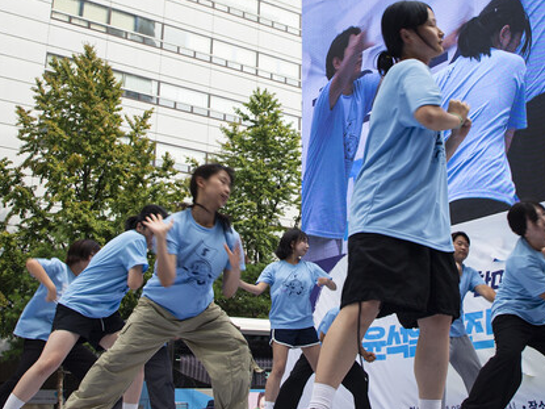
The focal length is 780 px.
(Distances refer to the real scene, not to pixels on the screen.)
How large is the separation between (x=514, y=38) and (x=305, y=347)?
3.95m

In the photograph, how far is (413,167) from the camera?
10.9 ft

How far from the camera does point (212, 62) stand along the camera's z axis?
33.3 metres

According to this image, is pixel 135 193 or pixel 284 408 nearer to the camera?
pixel 284 408

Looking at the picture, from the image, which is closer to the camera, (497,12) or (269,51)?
(497,12)

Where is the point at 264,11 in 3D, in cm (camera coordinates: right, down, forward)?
(-35, -904, 3599)

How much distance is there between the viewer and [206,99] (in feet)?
107

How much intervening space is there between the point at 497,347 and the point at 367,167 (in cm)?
235

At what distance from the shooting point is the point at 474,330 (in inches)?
343

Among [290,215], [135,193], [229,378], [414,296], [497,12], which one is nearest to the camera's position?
[414,296]

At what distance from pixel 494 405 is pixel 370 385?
5183 mm

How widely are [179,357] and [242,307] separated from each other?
7.85 m

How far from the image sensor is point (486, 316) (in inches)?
337

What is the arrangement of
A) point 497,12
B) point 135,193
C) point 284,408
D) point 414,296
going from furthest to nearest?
point 135,193 > point 497,12 > point 284,408 > point 414,296

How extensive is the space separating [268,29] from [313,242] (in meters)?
26.0

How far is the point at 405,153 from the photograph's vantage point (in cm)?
334

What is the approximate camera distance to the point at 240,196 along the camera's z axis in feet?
79.5

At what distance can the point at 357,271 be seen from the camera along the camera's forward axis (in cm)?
322

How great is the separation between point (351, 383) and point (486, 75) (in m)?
3.64

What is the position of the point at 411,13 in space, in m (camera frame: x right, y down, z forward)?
(0.61, -0.84, 3.34)

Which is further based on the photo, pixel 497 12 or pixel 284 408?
pixel 497 12

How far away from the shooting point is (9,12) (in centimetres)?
2876

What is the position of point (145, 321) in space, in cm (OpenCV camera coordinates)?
(-78, 72, 503)
